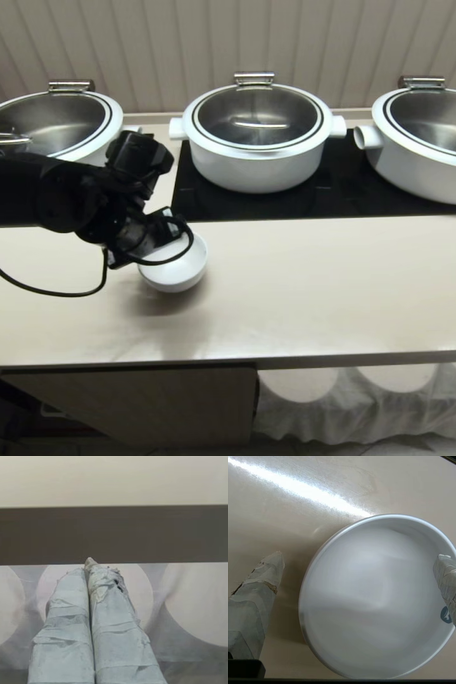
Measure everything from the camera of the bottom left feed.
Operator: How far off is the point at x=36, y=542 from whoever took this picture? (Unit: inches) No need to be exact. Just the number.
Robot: 15
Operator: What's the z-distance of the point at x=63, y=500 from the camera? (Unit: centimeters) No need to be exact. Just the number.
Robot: 33
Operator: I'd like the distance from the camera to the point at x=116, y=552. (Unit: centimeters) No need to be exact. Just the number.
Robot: 40
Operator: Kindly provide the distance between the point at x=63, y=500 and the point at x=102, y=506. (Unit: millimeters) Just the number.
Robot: 35
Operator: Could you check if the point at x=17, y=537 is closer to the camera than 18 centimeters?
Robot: No.
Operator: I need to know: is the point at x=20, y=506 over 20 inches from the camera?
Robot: No.
